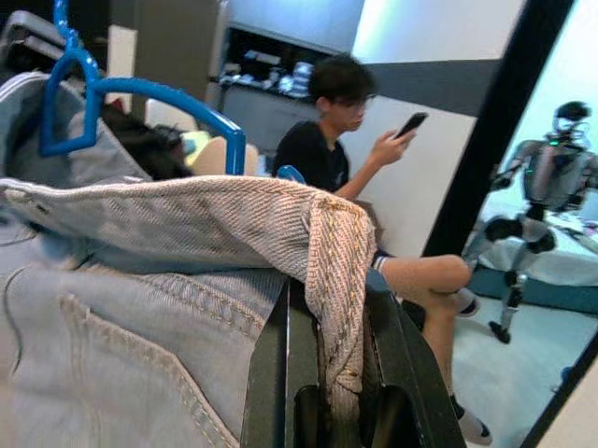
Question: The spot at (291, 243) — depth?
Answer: About 0.079 meters

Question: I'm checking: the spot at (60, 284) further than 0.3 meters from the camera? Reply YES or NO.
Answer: NO

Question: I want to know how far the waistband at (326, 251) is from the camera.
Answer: About 0.071 meters

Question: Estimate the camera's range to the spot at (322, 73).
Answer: About 1.145 meters

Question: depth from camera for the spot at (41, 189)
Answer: About 0.129 meters

